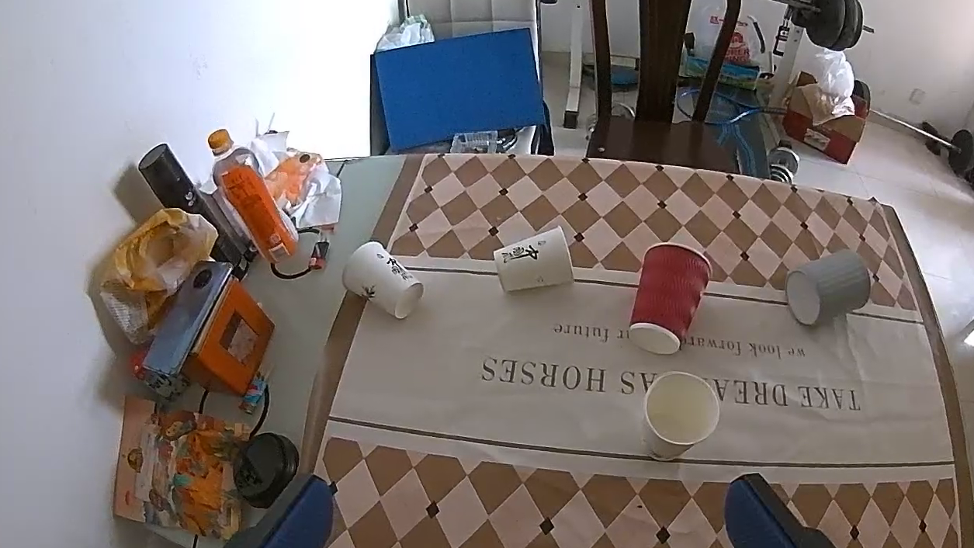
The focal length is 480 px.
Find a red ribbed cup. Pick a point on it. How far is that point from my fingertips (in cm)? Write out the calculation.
Where the fingertips would meet: at (524, 460), depth ~ 13.1 cm
Red ribbed cup: at (667, 296), depth ~ 52.1 cm
Forward = object depth - fingertip depth = 52.1 - 13.1 = 39.0 cm
Right of the fingertips ~ 16.1 cm
Down from the fingertips ~ -8.0 cm
Distance = sqrt(forward**2 + right**2 + down**2) = sqrt(39.0**2 + 16.1**2 + (-8.0)**2) = 42.9 cm
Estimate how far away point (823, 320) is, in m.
0.537
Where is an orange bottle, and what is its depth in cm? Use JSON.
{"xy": [271, 229], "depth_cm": 61.1}
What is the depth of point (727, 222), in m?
0.667
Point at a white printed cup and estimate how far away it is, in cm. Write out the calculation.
Position in the image: (374, 275)
Edges: (371, 301), (396, 259)
Span in the image = sqrt((396 - 371)**2 + (301 - 259)**2) = 49 px
Physical span ~ 6.1 cm
Depth = focal length * physical span / span in the image = 480 * 6.1 / 49 = 59.8 cm
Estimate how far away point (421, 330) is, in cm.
59.4
